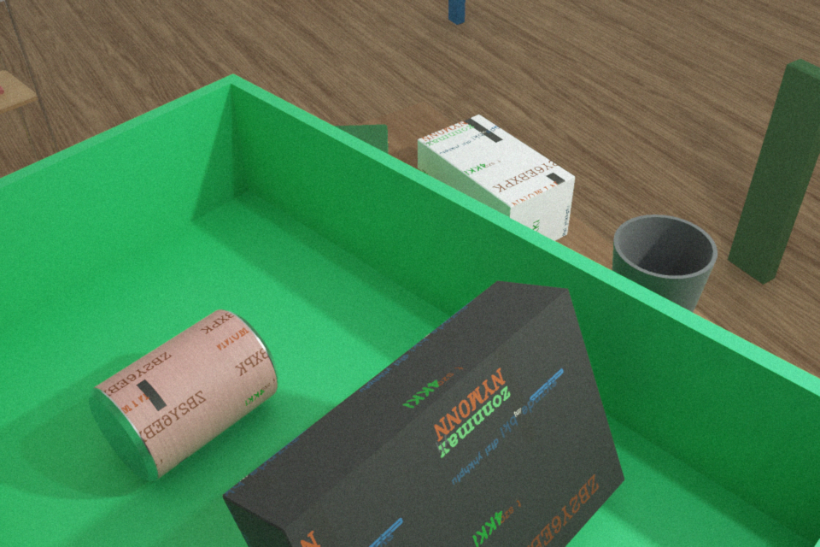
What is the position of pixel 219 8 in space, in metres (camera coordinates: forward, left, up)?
(3.231, 0.722, 1.004)

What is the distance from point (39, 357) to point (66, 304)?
0.06 metres

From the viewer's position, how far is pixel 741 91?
2707 mm

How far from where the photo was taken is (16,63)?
2.92 m

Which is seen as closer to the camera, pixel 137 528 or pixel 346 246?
pixel 137 528

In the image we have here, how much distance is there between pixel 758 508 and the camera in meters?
0.56

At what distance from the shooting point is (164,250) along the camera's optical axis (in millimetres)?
767

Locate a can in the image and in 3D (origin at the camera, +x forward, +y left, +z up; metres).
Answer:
[184,393], at (0.554, 0.147, -0.078)

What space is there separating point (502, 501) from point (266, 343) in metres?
0.27

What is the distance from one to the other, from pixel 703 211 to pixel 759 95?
689 millimetres

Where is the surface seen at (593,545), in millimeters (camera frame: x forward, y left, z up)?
(540, -116, -173)

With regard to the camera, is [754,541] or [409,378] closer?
[409,378]

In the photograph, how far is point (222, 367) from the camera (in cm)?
57.1

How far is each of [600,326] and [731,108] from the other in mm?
2293

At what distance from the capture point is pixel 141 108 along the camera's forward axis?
8.782ft

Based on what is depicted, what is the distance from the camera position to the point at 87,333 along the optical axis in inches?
27.13

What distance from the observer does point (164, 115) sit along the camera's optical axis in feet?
2.37

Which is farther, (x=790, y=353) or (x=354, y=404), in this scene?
(x=790, y=353)
